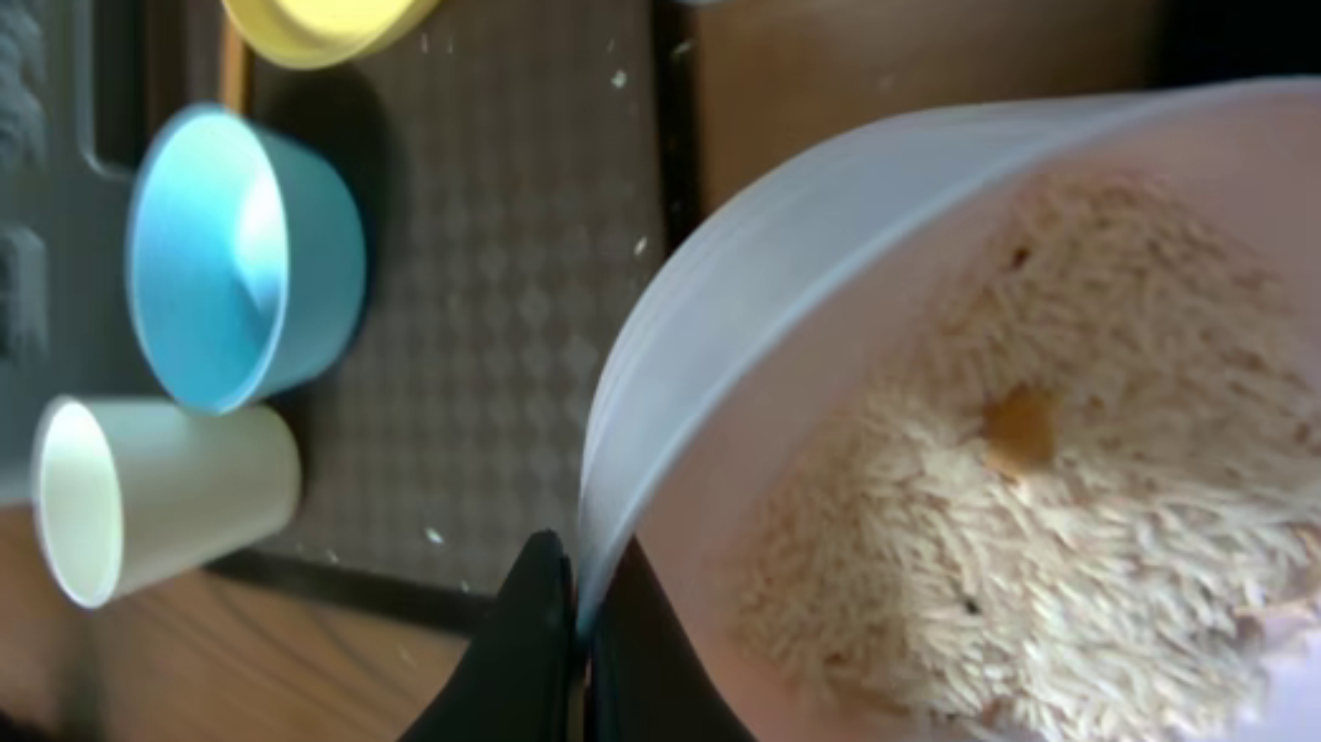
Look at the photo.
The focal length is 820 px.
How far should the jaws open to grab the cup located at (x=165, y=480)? about 68 millimetres
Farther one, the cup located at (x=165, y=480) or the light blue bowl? the light blue bowl
